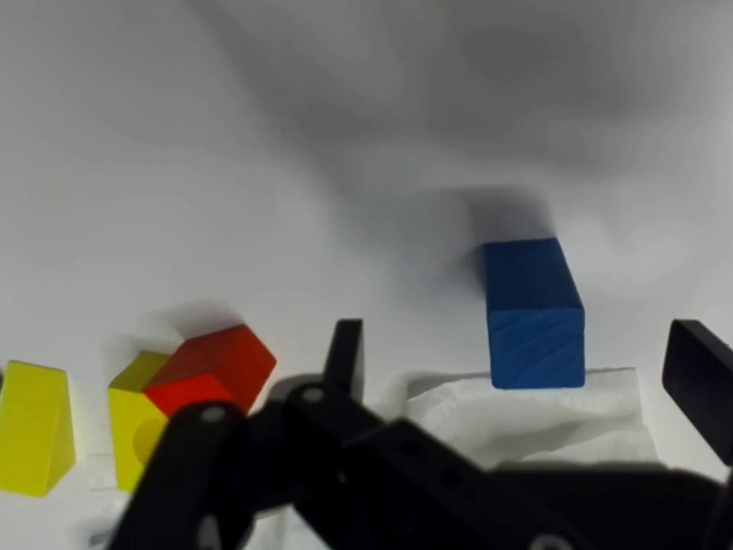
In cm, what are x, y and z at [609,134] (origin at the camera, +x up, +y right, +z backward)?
(5.0, 8.6, -19.3)

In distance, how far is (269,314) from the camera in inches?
9.76

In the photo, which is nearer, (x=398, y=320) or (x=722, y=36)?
(x=722, y=36)

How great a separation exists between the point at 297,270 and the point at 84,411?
0.141m

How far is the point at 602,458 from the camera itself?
0.759 feet

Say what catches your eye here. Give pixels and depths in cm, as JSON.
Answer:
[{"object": "block", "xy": [535, 321], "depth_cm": 17.2}]

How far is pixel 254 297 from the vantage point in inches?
9.67

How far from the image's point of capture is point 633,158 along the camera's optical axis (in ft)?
0.641

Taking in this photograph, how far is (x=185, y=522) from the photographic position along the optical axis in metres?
0.084

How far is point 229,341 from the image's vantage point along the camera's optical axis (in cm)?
24.1

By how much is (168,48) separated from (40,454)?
20.1 cm

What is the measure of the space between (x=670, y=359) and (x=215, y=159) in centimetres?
17.4

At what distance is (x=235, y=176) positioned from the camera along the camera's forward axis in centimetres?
22.3

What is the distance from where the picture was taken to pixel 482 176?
0.681ft

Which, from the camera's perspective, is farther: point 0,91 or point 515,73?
point 0,91

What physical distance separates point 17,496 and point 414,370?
0.794 ft

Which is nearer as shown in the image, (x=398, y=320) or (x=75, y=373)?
(x=398, y=320)

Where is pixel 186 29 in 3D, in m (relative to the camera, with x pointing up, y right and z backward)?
(0.087, -0.063, -0.203)
